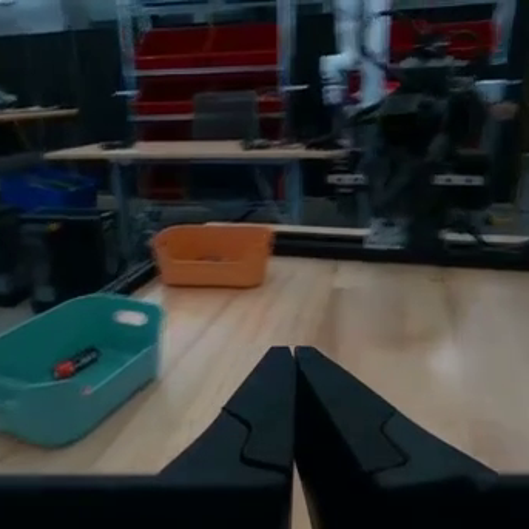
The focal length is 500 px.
(1) I'd like to know the width of the orange bin @ <196, 262>. (in centimetres) Answer in a sentence.
Solution: I'd put it at 14.6 cm.
(2) Which one is deeper in the image, the teal plastic bin @ <45, 409> or the orange bin @ <196, 262>? Tell me briefly.
Solution: Probably the orange bin.
